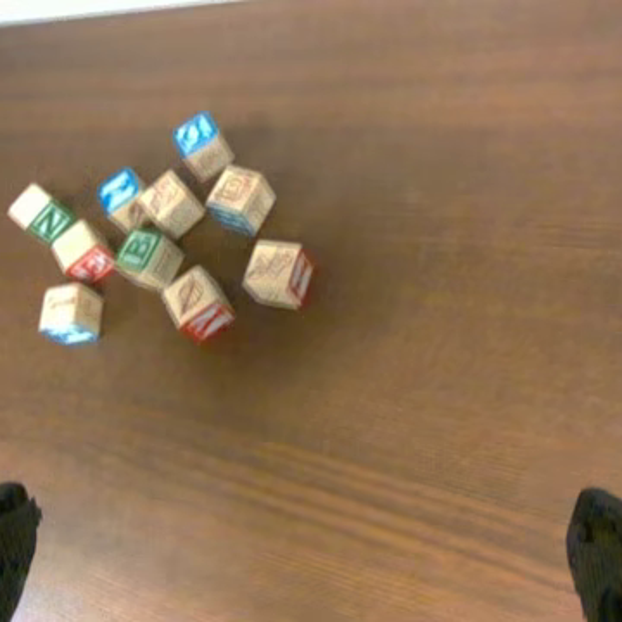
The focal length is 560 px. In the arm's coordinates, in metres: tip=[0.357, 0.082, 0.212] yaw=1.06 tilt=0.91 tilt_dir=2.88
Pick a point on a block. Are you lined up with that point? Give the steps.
Block: pixel (197, 308)
Spot straight below the gripper: (429, 557)
Error right in the image ≈ -0.127 m
Error up in the image ≈ 0.142 m
Image right, in the arm's axes = (cos(yaw), sin(yaw)) = (cos(1.06), sin(1.06)) = (0.489, 0.872)
Image up, in the arm's axes = (-sin(yaw), cos(yaw)) = (-0.872, 0.489)
Move = error right * image right + error up * image up = -0.127 * (0.489, 0.872) + 0.142 * (-0.872, 0.489) = (-0.186, -0.041) m
New position = tip + move = (0.357, 0.082) + (-0.186, -0.041) = (0.171, 0.041) m
Distance to move = sqrt((-0.186)^2 + (-0.041)^2) = 0.190 m
Lined up (within 0.02 m)? 0.190 >= 0.02, so no
